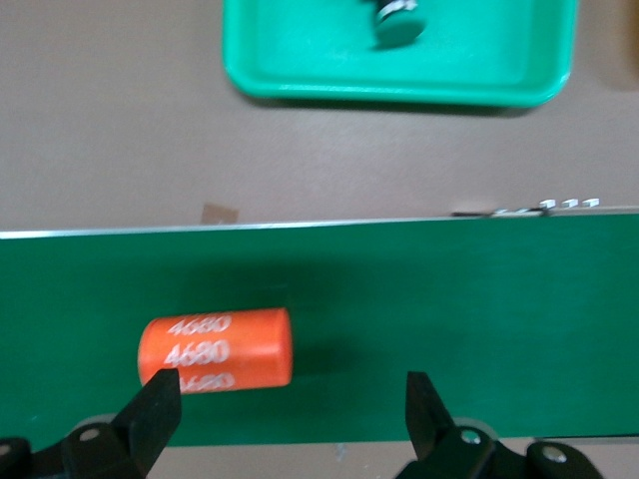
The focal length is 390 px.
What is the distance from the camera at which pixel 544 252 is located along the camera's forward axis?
0.25 meters

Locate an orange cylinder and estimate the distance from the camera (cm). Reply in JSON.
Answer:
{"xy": [215, 349], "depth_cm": 19.8}

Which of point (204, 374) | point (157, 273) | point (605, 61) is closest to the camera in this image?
point (204, 374)

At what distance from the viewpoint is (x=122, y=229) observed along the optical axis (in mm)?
317

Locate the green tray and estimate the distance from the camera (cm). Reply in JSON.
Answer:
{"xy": [300, 85], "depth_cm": 28.1}

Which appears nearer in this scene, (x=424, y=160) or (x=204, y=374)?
(x=204, y=374)

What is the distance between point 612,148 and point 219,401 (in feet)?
1.17

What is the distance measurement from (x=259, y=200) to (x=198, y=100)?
0.303 ft

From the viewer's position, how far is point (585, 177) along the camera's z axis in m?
0.31

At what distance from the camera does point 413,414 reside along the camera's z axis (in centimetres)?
13.4

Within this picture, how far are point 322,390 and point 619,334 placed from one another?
19.9cm

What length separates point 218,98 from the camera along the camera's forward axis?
306mm

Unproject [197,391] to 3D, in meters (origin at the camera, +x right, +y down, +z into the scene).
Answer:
(-0.066, 0.080, 0.203)

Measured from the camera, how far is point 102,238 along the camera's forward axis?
24.6 centimetres

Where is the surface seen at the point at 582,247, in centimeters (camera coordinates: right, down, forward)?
(16.7, 0.4, 24.6)

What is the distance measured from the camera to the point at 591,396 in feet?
0.84

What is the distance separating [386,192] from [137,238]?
0.612 ft

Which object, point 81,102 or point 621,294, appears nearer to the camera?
point 621,294

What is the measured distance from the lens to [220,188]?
313 millimetres
